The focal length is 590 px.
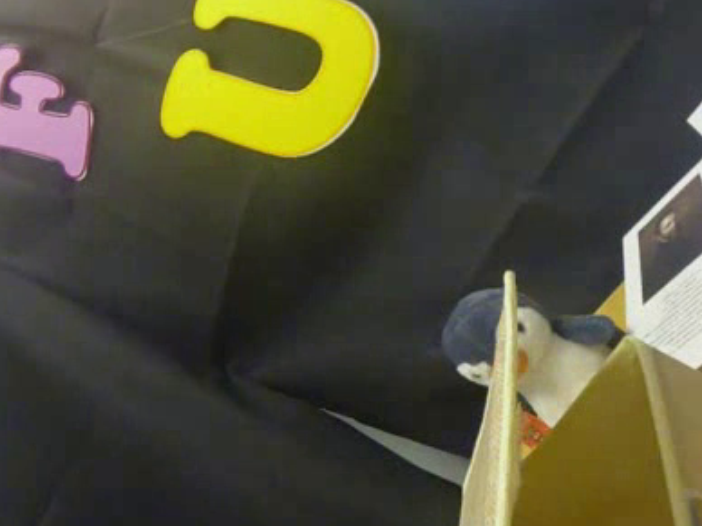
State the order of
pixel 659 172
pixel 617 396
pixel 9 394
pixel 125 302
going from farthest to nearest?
pixel 125 302, pixel 9 394, pixel 659 172, pixel 617 396

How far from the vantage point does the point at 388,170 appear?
0.855m

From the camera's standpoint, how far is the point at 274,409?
1063mm

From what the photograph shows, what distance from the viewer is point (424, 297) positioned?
954 millimetres

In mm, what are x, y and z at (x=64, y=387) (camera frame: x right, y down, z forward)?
(-513, 205, 947)

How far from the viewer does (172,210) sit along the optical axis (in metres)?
0.980

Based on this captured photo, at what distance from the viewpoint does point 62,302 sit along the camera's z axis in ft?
3.601

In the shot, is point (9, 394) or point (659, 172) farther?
point (9, 394)

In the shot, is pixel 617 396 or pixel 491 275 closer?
pixel 617 396

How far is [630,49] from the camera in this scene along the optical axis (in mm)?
660

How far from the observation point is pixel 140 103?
0.885 metres

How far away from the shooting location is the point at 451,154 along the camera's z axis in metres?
0.815

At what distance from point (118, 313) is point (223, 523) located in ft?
1.716

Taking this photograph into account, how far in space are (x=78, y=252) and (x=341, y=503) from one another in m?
0.735

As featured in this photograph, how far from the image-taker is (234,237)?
0.981 meters

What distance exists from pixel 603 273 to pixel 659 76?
35.4 centimetres

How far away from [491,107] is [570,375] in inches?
17.35

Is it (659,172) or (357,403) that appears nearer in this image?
(659,172)

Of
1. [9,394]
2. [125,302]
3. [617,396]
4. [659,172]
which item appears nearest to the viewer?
[617,396]

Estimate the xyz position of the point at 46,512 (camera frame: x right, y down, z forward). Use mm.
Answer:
(-493, 378, 755)

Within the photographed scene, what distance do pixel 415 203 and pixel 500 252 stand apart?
0.497 ft

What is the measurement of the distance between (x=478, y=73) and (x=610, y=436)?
1.956 feet

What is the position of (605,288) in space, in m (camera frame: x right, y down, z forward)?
(0.379, 0.031, 0.844)
